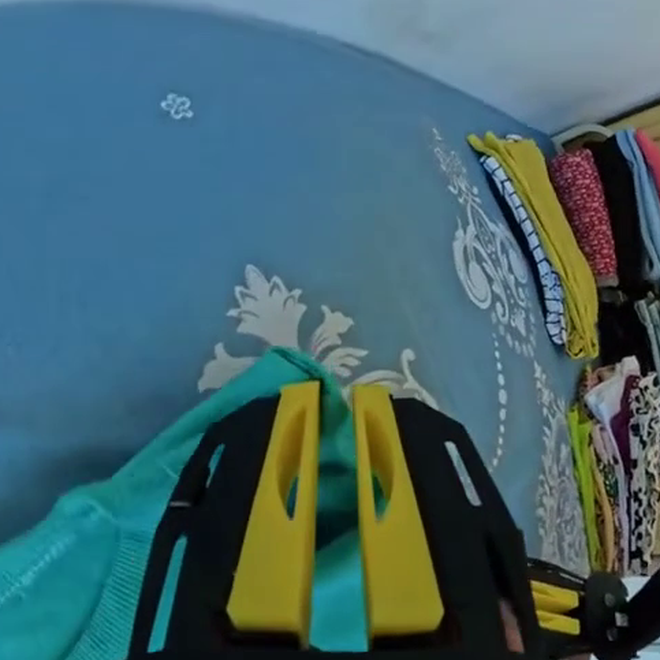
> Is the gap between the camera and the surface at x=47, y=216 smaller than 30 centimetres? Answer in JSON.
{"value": true}
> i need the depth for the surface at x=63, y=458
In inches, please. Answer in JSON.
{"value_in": 5.7}
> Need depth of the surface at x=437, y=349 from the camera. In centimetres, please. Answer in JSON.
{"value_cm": 36.0}
